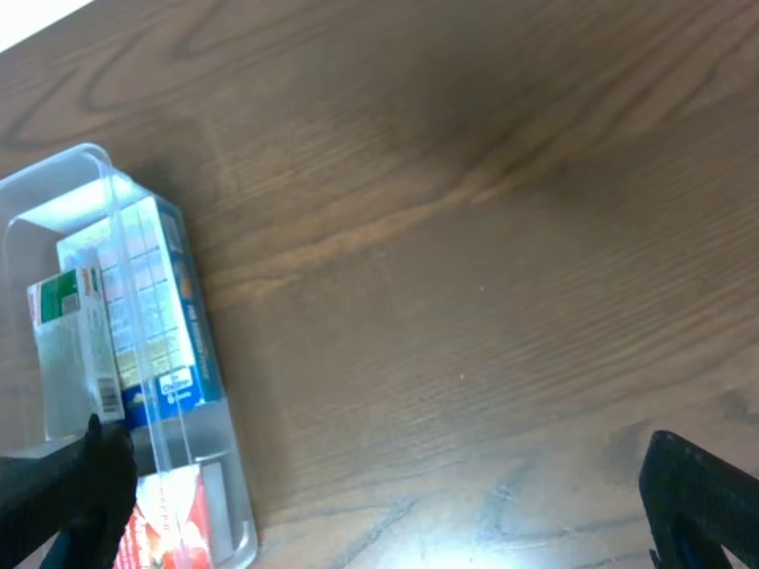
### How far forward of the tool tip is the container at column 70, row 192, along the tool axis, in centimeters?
30.3

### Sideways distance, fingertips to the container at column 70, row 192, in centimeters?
24.1 left

